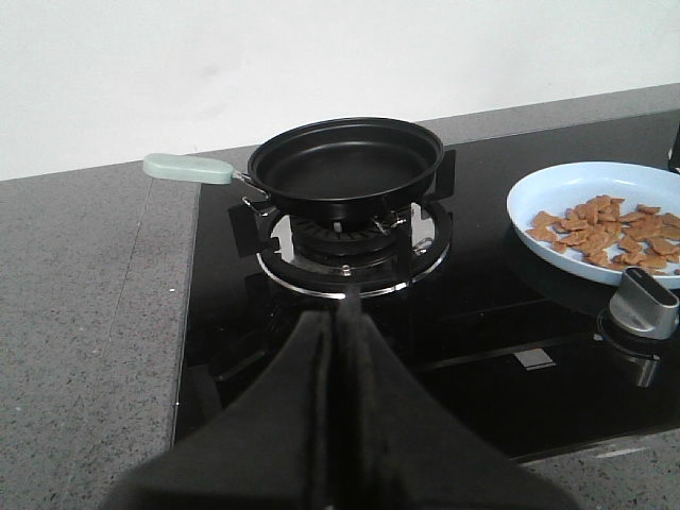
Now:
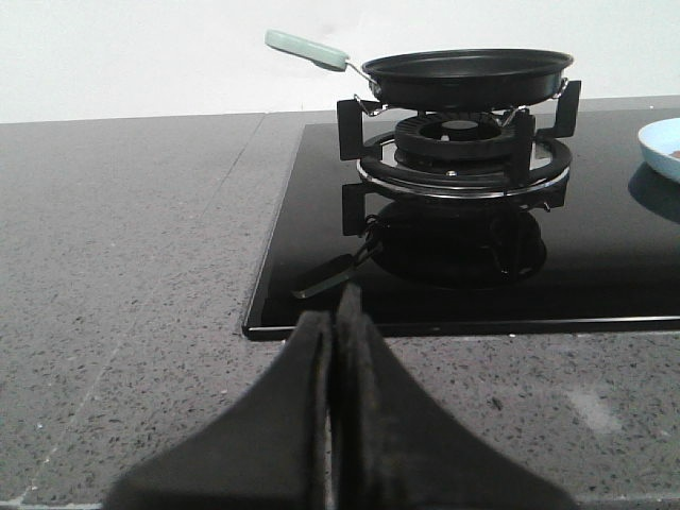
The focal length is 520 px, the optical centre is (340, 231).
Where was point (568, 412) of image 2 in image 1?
out of view
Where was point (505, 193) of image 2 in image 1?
[393, 288]
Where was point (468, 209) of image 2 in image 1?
[362, 312]
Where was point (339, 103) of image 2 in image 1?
[231, 211]
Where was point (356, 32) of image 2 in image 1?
[240, 73]
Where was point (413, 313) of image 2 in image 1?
hidden
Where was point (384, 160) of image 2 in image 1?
[282, 250]
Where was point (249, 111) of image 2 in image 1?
[139, 159]
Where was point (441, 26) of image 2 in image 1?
[325, 60]
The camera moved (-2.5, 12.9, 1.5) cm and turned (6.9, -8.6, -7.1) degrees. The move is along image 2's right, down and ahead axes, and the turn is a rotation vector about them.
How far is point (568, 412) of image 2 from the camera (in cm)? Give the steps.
Same point in image 1: out of view, so can't triangulate
Depth ≈ 20.0 cm
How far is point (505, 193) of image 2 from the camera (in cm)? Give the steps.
Same point in image 1: (393, 288)
Lens distortion: small
Corrected for the turn = (393, 288) rotated by (-6.9, 8.6, 7.1) degrees = (464, 366)
Disparity in y = 366 - 193 = 173 px
Pixels from centre = 366 - 231 = 135 px
Depth = (focal length × move down - pixels from centre × move ahead) / disparity = (520 × 12.9 - 135 × 1.5) / 173 = (6708 - 202.5) / 173 = 6505.5 / 173 = 37.6 cm
